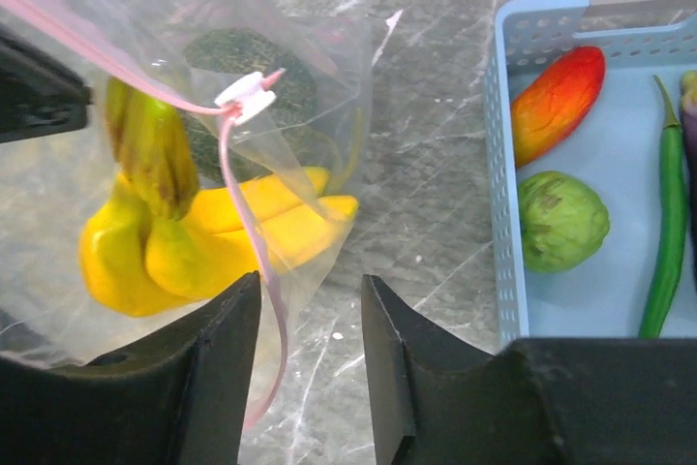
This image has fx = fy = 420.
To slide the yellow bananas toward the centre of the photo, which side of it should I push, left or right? left
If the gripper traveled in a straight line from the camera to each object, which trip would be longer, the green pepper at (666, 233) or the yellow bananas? the green pepper
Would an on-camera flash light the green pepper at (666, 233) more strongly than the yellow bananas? no
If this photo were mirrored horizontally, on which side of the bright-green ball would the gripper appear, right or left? right
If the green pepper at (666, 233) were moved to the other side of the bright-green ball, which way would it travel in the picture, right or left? left
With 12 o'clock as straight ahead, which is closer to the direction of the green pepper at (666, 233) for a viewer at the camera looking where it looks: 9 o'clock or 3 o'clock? 3 o'clock
